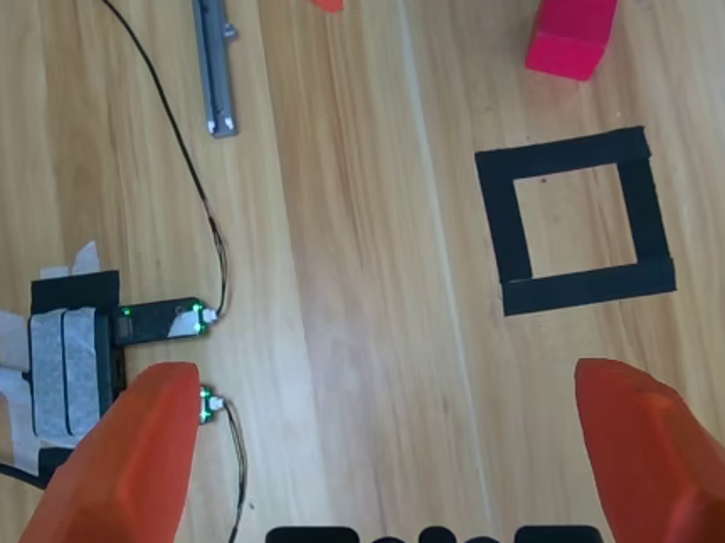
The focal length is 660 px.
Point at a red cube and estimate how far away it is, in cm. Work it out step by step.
Location: (574, 22)
Opposite edges: (537, 16), (610, 34)
Size in pixels = √((610 − 537)² + (34 − 16)²) = 75 px
Physical size ≈ 4.2 cm
Distance from the camera = focal length × physical size / size in pixels = 660 × 4.2 / 75 = 37.0 cm
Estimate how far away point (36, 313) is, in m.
0.404
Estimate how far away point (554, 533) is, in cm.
8.3
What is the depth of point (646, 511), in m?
0.115
